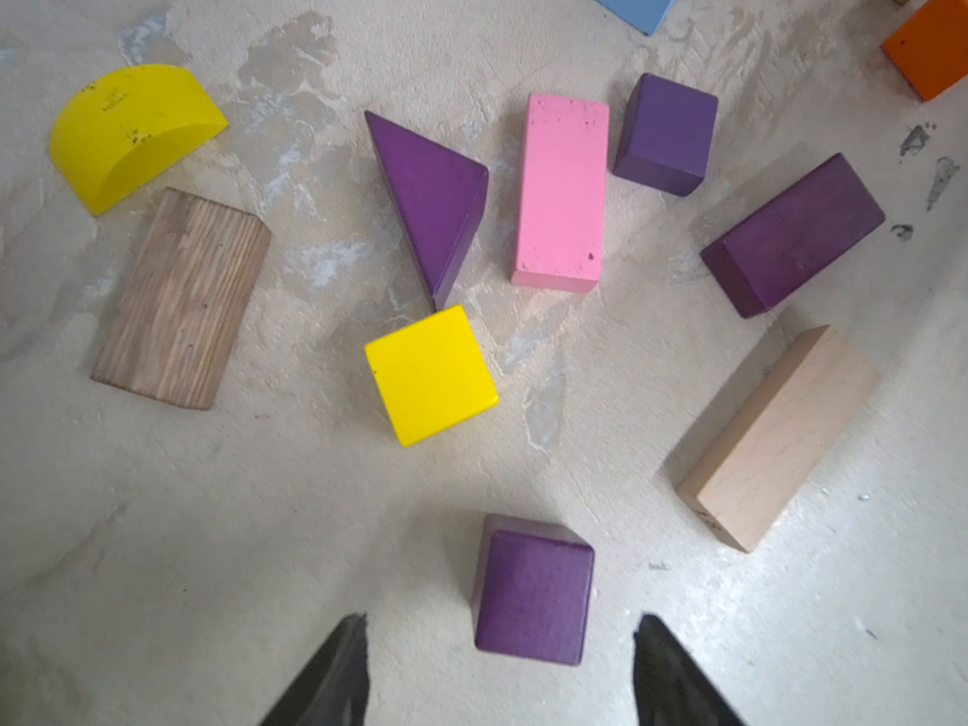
Determine whether the gripper lies to the right or left of the pink bar in image coordinates.
[1] right
[2] left
[2] left
Looking at this image, which object is farther from the gripper's fingertips: the purple wedge or the smaller purple block seen at <664, 131>?
[1] the purple wedge
[2] the smaller purple block
[2] the smaller purple block
Considering only straight-line distance, is the purple cube seen at <533, 595> within 3 in of the gripper's fingertips?
[1] Yes
[2] No
[1] Yes
